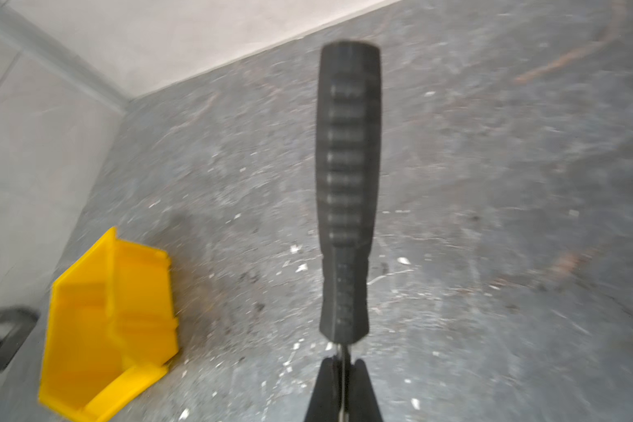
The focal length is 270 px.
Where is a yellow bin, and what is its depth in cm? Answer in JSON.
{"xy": [105, 354], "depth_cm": 36.0}
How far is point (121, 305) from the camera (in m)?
0.30
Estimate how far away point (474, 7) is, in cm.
31.7
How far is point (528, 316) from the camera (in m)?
0.20
